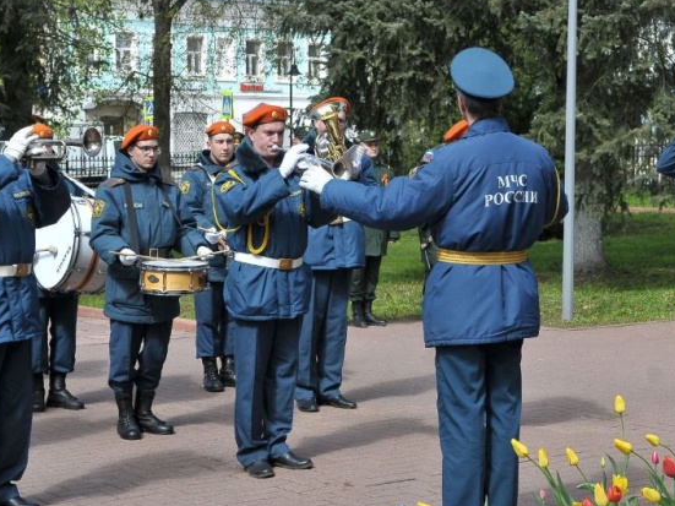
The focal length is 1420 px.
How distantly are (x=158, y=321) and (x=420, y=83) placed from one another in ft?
35.2

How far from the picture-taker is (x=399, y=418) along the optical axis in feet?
31.7

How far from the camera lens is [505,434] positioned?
229 inches

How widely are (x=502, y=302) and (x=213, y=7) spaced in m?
28.2

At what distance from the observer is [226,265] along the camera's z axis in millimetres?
11258

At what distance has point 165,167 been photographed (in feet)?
105

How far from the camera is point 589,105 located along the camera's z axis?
17.8 m

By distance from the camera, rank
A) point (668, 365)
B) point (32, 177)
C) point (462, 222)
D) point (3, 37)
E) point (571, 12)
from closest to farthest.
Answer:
point (462, 222), point (32, 177), point (668, 365), point (571, 12), point (3, 37)

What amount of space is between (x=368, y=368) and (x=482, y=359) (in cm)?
641

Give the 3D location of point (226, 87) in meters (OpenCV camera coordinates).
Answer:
(-5.10, -7.58, 65.05)

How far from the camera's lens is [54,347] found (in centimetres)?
1037

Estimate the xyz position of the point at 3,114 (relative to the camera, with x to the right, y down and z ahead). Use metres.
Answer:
(-5.18, -2.15, 22.16)

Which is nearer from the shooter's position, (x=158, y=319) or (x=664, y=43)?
(x=158, y=319)

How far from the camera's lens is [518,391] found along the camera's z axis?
19.4ft

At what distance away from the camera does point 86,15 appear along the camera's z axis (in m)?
25.4

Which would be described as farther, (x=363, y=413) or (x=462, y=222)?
(x=363, y=413)

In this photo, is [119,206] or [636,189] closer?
[119,206]

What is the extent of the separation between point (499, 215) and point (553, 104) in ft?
46.8

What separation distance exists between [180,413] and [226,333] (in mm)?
1333

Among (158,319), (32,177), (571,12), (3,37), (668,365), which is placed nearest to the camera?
(32,177)

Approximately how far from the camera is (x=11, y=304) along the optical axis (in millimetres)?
6750

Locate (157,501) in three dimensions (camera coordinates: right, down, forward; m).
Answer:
(-0.91, 1.26, 7.24)

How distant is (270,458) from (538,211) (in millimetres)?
2822
